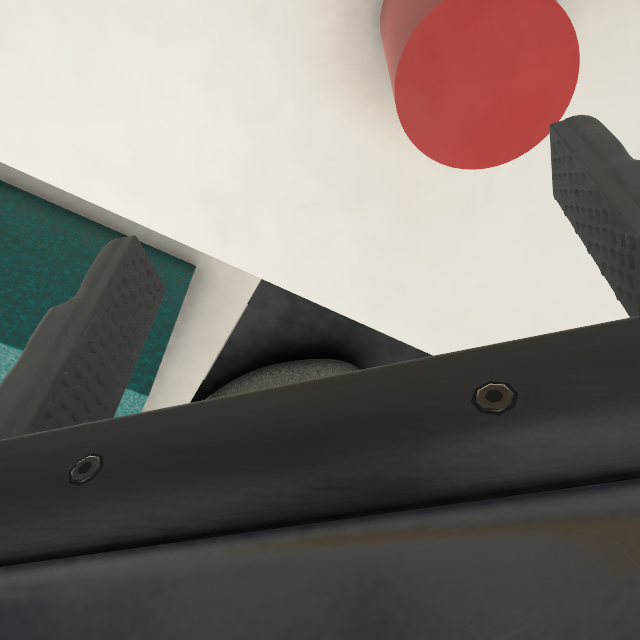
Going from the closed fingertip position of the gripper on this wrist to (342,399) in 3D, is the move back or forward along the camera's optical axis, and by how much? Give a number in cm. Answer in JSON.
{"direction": "back", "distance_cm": 8.6}

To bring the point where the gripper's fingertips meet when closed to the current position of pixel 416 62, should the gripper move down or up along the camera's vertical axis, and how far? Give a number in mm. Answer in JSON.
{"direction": "up", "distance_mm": 56}

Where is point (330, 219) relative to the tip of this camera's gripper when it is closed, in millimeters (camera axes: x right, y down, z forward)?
(2, -31, 182)

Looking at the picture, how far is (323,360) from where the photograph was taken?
1.331 meters

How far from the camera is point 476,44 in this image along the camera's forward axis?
181 millimetres

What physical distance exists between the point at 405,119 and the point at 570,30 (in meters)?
0.057

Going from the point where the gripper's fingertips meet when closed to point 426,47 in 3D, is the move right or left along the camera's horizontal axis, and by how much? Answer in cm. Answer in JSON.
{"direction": "right", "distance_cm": 3.0}

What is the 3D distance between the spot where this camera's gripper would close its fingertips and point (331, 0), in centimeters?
16.3

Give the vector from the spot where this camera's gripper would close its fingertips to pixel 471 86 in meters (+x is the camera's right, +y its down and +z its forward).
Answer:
(0.046, -0.050, 0.036)

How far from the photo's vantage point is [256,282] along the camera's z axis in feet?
2.970

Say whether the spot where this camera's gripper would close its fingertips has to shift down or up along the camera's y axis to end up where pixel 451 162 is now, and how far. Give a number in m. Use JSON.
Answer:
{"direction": "up", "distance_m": 0.029}

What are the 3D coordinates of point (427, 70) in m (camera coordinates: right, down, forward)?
(0.035, -0.082, 0.187)

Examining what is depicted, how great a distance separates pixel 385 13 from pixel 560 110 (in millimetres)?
97

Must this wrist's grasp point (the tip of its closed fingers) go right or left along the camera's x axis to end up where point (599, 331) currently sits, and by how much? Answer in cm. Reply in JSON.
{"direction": "right", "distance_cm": 2.7}

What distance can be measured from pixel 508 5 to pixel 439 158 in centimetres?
5.1

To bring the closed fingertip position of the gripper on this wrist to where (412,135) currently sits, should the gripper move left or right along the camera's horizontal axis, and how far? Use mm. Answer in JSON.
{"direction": "right", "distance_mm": 28}

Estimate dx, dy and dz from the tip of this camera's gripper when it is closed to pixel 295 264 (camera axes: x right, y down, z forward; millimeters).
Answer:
(-20, -6, 202)

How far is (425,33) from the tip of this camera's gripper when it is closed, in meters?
0.074

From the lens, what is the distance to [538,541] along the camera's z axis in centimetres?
4.7

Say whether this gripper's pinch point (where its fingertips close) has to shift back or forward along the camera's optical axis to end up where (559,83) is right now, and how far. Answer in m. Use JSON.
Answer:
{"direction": "forward", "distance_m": 0.035}
